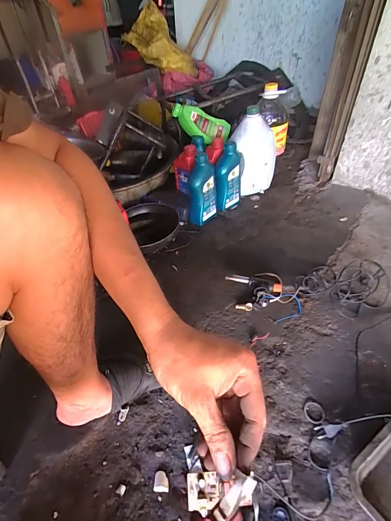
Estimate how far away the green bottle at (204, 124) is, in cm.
111.5
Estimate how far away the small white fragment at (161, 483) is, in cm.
52.9
